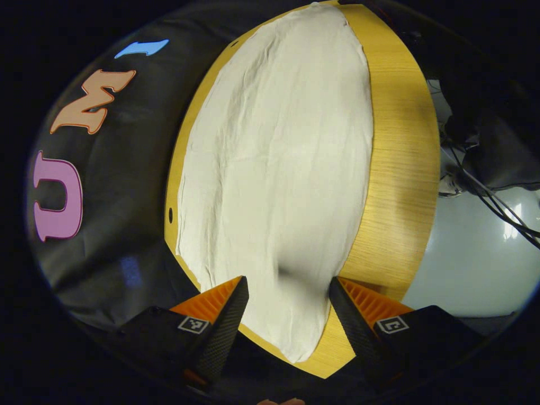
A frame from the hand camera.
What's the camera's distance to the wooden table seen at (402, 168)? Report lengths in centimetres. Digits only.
9.6
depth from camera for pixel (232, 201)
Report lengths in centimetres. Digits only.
23.8
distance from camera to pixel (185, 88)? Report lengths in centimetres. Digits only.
54.1
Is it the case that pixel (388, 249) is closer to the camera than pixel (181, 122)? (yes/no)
yes
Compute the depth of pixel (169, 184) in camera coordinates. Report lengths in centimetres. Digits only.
59.5
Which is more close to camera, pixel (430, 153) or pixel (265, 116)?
pixel (430, 153)
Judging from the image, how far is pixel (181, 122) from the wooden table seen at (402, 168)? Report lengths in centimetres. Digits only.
76.2
